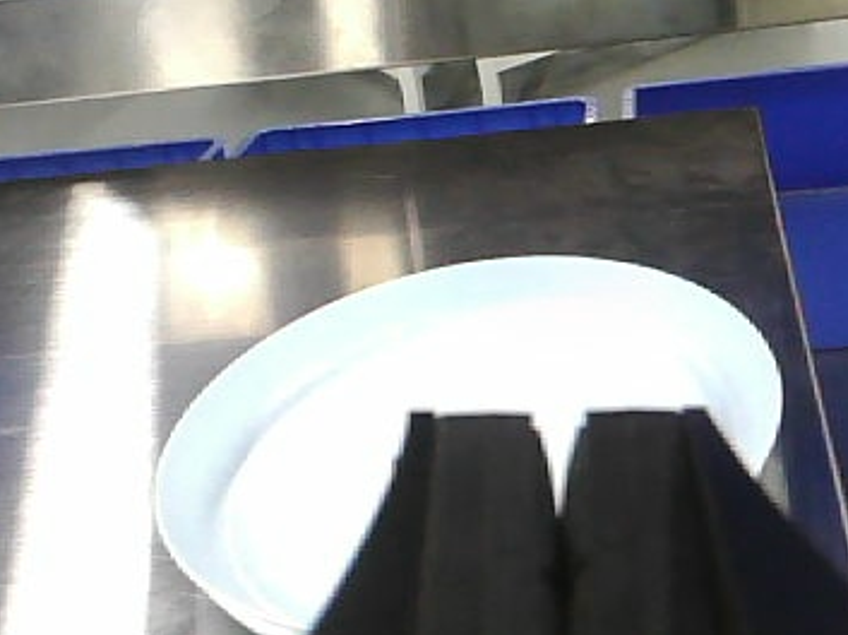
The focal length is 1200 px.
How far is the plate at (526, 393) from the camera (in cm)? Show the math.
Physical size ≈ 18.3 cm
Opposite edges: (162, 531), (740, 313)
Apparent size = √((740 − 162)² + (531 − 313)²) = 618 px
Depth = focal length × physical size / apparent size = 1200 × 18.3 / 618 = 35.5 cm
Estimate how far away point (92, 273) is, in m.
0.528
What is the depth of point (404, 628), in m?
0.085
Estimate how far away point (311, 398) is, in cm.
39.8
